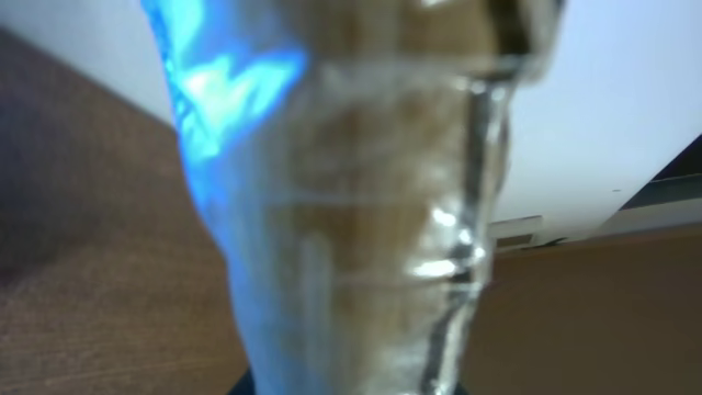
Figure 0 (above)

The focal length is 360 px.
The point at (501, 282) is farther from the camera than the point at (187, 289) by 42 cm.
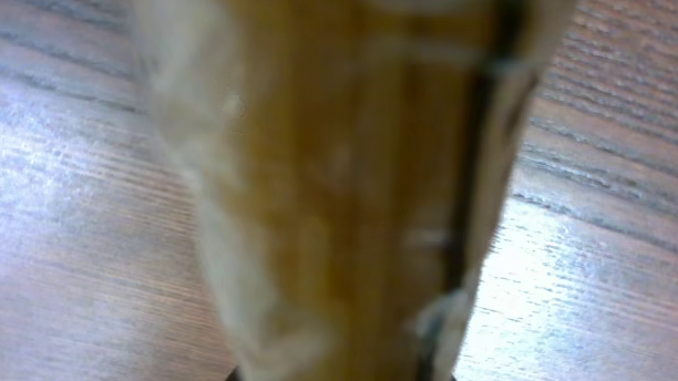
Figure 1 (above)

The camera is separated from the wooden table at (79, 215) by 12 cm.
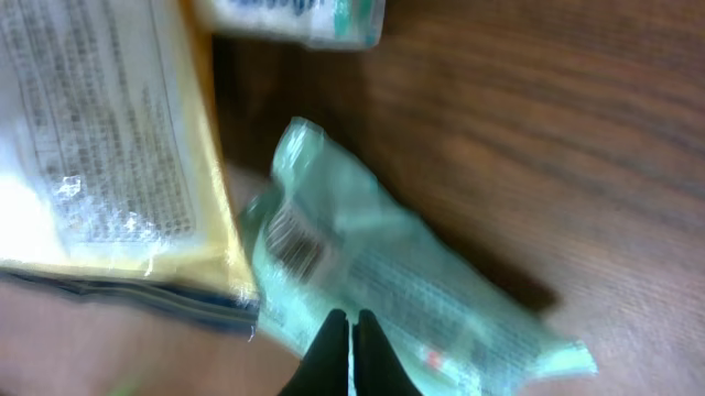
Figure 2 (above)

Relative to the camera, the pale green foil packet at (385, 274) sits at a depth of 12 cm.
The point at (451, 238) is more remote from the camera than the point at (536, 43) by 3 cm.
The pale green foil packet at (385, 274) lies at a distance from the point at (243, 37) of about 10 cm.
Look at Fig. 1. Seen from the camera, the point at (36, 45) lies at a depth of 9 cm.
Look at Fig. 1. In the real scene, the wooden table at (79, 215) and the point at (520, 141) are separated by 14 cm, point to point.
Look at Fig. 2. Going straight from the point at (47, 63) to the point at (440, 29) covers 11 cm.
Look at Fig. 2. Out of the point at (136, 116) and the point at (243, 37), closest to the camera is the point at (136, 116).
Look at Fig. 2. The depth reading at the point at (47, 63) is 10 cm.
